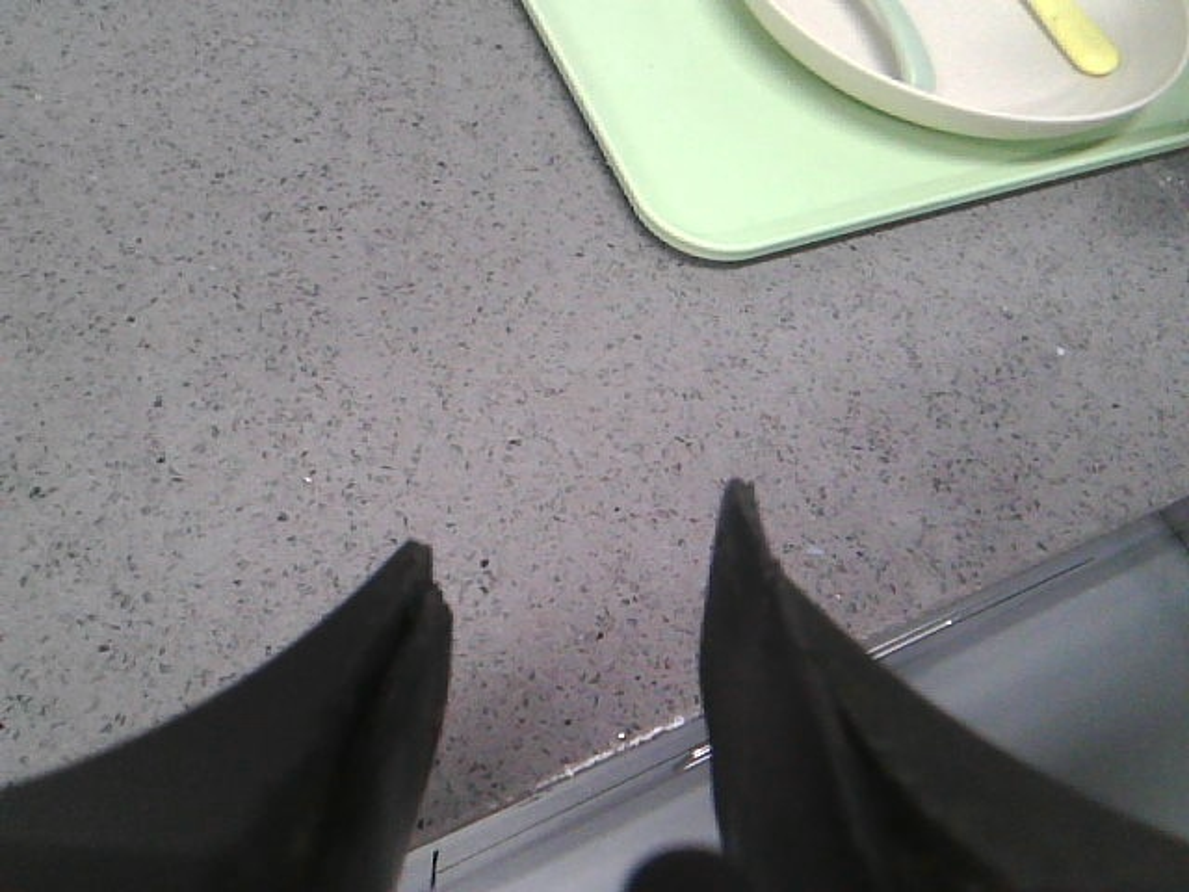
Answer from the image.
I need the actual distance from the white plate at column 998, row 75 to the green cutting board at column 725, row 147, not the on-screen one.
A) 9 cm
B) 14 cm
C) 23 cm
B) 14 cm
